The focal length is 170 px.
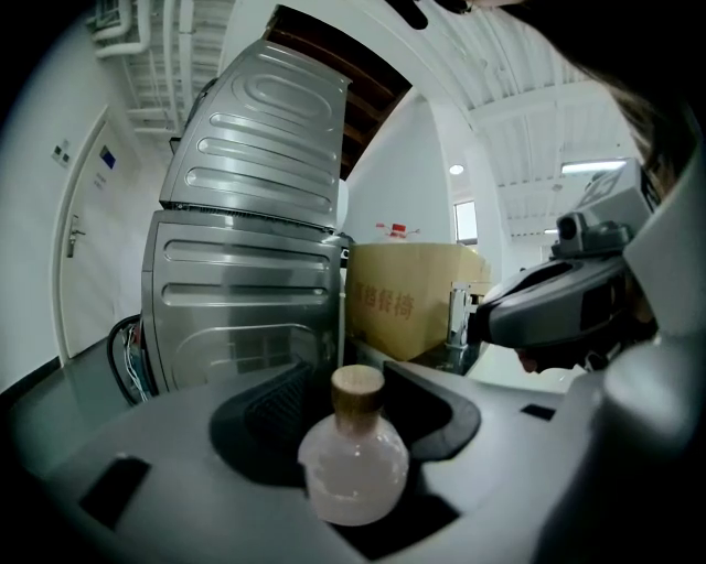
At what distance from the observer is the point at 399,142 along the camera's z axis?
3.928 feet

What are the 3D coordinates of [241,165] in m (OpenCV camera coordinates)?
(-0.268, -0.282, 0.303)

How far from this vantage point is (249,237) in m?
0.339

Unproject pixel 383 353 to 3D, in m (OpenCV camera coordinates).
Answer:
(0.116, 0.272, 0.616)

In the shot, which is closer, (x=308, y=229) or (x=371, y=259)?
(x=308, y=229)

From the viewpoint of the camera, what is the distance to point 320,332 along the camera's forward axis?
1.503ft

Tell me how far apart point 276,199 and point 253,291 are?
9.07 inches

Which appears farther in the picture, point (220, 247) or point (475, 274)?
point (475, 274)

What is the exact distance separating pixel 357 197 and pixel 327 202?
4.524 ft

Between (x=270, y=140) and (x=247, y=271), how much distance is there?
1.170 feet

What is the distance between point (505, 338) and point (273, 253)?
42.5 cm

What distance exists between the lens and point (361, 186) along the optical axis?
1608 millimetres

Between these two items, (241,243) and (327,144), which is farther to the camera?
(327,144)

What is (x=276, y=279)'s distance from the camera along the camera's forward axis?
1.255ft

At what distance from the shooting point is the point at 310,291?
17.34 inches

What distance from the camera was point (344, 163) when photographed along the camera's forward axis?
4.781 ft

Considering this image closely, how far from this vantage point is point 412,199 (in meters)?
1.151

